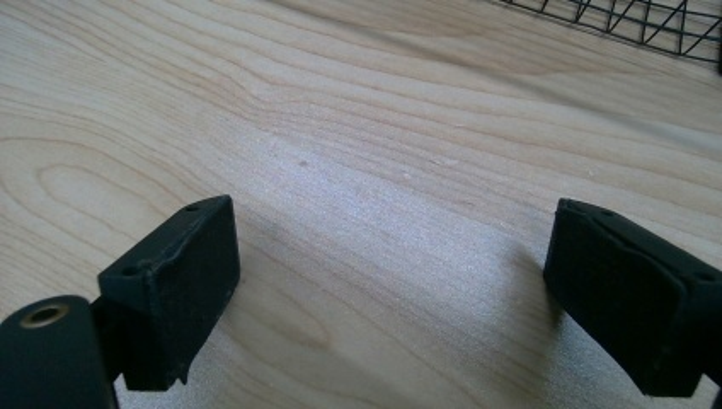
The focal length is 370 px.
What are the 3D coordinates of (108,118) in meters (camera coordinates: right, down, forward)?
(-0.085, -0.029, 0.124)

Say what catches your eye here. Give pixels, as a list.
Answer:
- wire basket (629, 19)

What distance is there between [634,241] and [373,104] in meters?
0.085

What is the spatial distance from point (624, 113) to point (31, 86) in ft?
0.676

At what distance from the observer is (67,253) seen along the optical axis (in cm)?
10.2

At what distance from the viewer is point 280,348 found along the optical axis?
0.301 ft

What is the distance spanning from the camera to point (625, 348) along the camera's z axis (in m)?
0.064

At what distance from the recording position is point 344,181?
11.3 cm

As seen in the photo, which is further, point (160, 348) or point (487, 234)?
point (487, 234)

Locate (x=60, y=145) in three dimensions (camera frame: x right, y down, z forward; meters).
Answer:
(-0.097, -0.019, 0.119)

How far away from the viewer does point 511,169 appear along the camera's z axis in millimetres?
115

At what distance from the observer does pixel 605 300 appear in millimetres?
69

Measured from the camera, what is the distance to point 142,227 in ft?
0.348

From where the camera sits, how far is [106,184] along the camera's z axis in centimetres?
11.2

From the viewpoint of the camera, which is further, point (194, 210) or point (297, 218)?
point (297, 218)

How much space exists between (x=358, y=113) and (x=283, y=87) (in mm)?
29

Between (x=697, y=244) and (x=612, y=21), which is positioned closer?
(x=697, y=244)

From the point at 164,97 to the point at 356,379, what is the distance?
0.111 m
